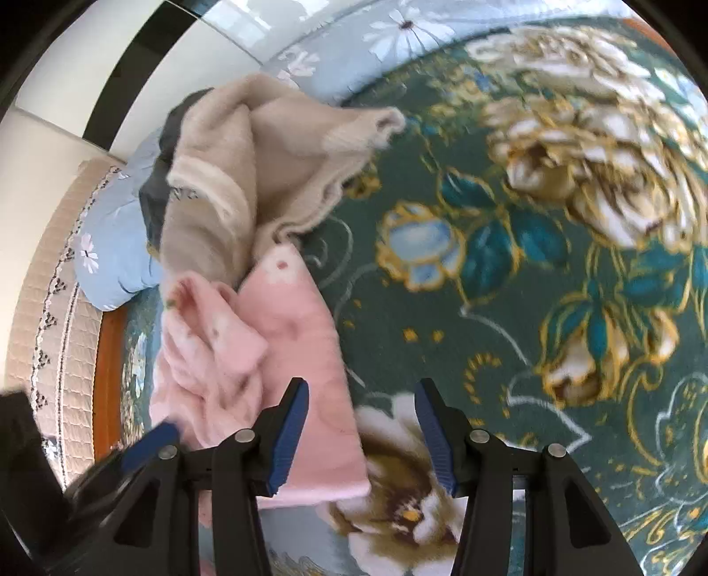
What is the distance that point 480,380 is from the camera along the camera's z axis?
0.495ft

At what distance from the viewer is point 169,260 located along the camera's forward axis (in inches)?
12.49

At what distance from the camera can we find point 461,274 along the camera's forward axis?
177mm

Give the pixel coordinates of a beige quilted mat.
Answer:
(53, 310)

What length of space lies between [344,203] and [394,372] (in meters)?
0.178

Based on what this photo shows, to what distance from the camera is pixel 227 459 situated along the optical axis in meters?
0.062

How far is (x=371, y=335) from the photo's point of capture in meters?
0.206

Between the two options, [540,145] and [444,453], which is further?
[540,145]

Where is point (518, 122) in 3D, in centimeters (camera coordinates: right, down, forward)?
(14.7, -17.2, 17.4)

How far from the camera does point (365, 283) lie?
0.732ft

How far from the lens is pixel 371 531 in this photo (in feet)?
0.507

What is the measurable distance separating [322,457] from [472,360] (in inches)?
4.42

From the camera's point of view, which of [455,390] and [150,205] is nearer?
[455,390]

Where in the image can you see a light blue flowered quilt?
(111, 266)

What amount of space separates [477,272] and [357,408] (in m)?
0.130

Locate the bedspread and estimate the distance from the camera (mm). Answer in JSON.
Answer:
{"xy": [531, 266], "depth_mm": 149}

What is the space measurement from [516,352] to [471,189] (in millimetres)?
129

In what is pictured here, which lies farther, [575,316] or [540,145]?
[540,145]

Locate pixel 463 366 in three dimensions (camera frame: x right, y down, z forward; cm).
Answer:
(6.6, 3.6, 16.0)

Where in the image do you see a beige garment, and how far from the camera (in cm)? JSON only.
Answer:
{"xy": [248, 169], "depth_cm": 26.6}

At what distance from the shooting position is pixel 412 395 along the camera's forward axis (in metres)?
0.174
